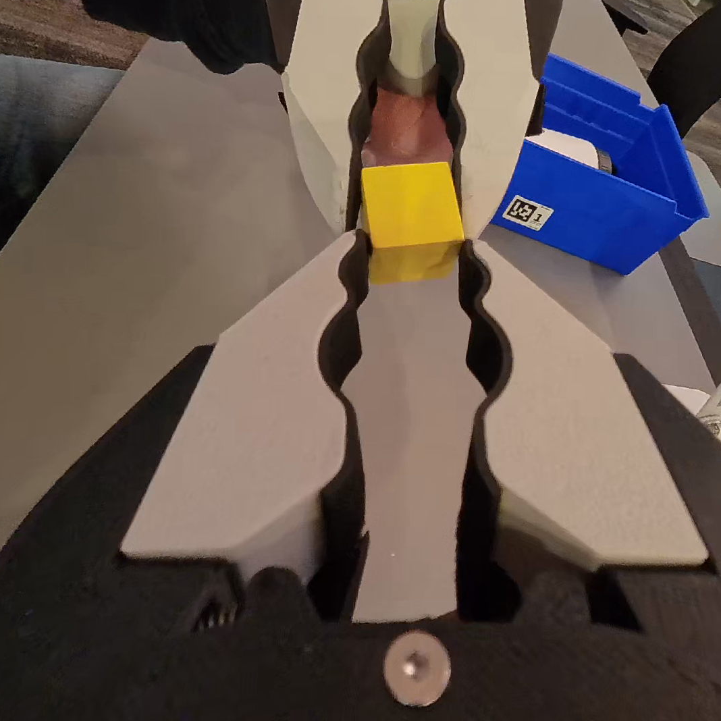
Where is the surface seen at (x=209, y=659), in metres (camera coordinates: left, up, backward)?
(0.013, -0.027, -0.056)

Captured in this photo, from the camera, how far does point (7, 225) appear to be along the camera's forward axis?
448 mm

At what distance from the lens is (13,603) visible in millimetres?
66

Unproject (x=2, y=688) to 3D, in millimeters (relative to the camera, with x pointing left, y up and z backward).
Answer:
(33, -30, -60)

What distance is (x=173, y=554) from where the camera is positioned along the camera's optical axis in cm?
6.9

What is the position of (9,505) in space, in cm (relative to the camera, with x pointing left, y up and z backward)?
(16.4, -6.5, -29.2)

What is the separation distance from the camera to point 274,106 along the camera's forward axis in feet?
1.718

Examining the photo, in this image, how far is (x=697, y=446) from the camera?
0.243ft

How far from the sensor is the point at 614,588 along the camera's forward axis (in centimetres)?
6.2

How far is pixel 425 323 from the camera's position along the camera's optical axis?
42.5 centimetres

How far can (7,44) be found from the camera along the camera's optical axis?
150.3 centimetres

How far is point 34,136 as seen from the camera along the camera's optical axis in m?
0.450
